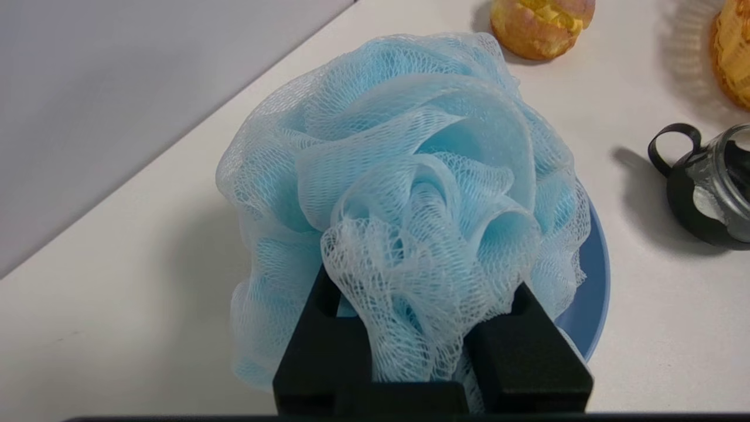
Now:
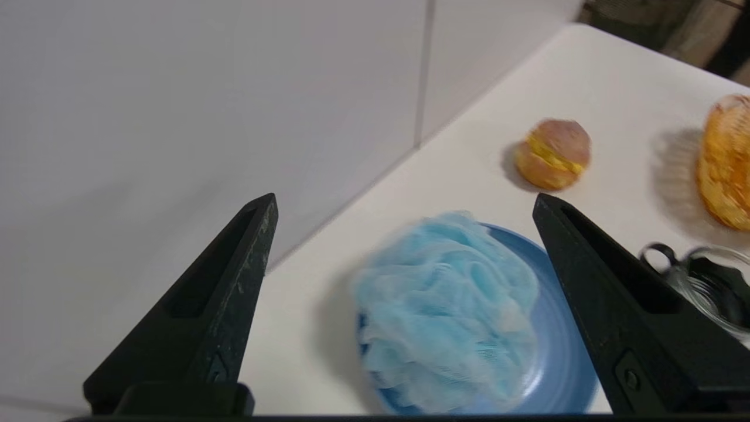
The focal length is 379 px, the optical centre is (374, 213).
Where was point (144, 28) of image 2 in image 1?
out of view
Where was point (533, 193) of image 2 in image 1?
[514, 65]
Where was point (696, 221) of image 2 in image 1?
[709, 102]
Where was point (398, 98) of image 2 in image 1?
out of view
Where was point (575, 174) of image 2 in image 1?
[572, 36]
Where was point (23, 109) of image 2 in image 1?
out of view
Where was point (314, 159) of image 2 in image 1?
out of view
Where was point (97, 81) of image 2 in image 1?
out of view
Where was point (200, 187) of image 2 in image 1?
out of view
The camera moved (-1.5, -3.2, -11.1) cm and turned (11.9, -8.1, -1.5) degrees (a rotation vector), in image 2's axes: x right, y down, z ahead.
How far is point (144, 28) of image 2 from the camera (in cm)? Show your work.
Same point in image 1: out of view, so can't triangulate
Estimated depth ~ 17.7 cm
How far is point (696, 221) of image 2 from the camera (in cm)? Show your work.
Same point in image 1: (709, 102)
Lens distortion: small
With the camera's turn undone = (709, 102) rotated by (-11.9, 8.1, 1.5) degrees = (804, 184)
Parallax in x = 804 - 696 = 108 px
Pixels from centre = 804 - 374 = 430 px
Depth = (focal length * move right - pixels from centre * move ahead) / parallax = (379 * (-1.5) - 430 * (-11.1)) / 108 = (-568.5 - (-4773)) / 108 = 4204.5 / 108 = 38.9 cm
